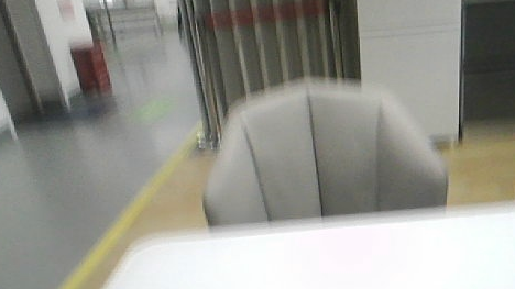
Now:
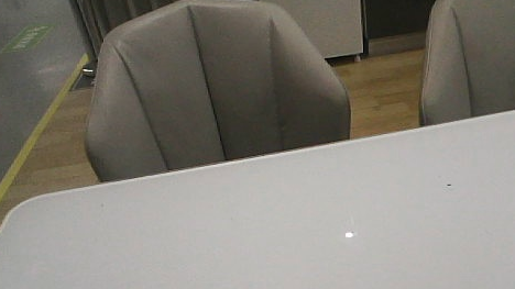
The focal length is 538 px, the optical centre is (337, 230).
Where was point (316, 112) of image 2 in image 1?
[415, 188]
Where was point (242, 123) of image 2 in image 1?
[343, 194]
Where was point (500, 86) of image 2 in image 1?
out of view
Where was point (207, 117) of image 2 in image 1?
[312, 186]
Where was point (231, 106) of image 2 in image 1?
[335, 177]
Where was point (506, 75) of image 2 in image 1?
out of view
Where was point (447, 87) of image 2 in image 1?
out of view
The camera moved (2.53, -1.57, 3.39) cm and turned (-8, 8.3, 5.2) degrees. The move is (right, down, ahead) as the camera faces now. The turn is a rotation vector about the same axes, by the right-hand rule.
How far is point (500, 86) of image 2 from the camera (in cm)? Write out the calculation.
In image 1: out of view, so can't triangulate
Depth by eye ≈ 108.1 cm
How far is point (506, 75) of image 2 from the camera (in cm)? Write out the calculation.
In image 1: out of view, so can't triangulate
Depth by eye ≈ 108.1 cm
